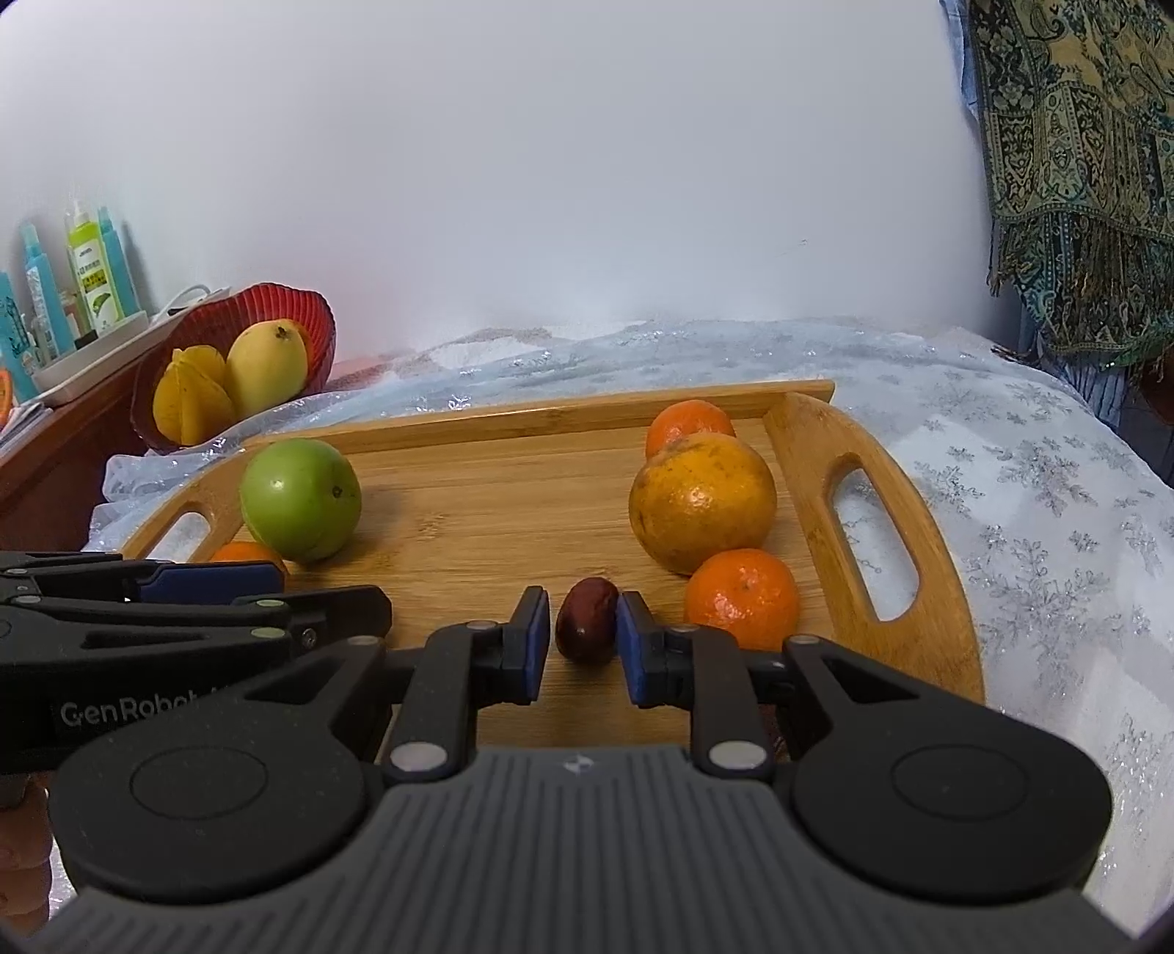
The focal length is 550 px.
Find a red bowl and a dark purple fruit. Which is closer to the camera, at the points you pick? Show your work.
Red bowl: pixel (213, 323), depth ≈ 47.0 cm
Dark purple fruit: pixel (585, 627), depth ≈ 16.6 cm
Compare the depths: 16.6 < 47.0
Answer: dark purple fruit
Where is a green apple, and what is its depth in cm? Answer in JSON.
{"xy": [299, 488], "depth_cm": 21.0}
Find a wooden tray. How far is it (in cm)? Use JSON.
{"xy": [478, 505], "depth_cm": 25.9}
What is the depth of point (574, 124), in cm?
47.5
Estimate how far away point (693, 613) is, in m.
0.161
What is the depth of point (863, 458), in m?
0.198
